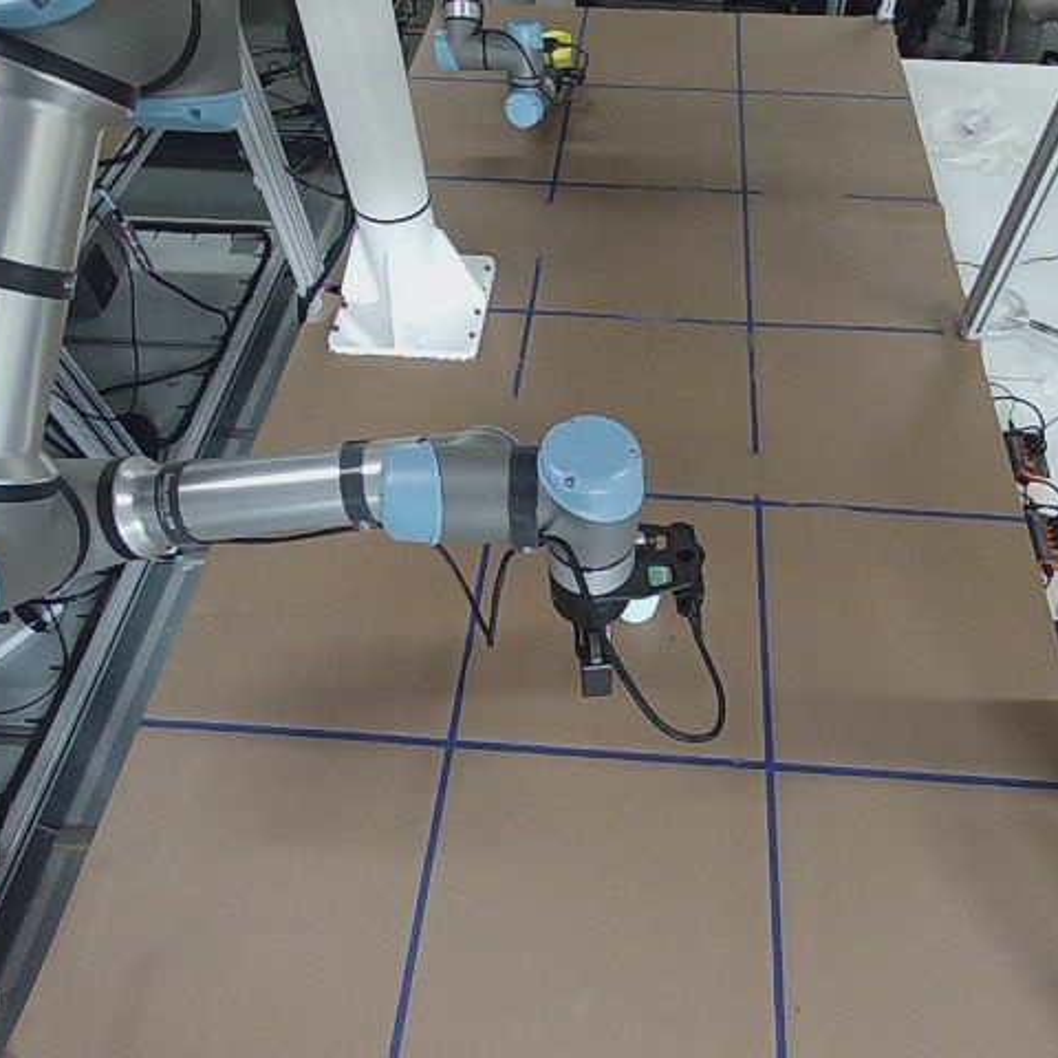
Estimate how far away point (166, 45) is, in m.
0.593
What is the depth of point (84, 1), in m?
0.507
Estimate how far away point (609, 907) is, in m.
0.916
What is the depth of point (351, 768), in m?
1.006
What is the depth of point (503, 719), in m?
1.042
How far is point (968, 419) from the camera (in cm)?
134.2
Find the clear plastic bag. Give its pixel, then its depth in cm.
(970, 135), 196.2 cm
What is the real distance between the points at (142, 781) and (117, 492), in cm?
47.6
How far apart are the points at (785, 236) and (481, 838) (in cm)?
125.6
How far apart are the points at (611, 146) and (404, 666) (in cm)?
128.0
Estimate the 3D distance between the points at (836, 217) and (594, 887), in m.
1.351
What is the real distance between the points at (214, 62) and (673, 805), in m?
0.879
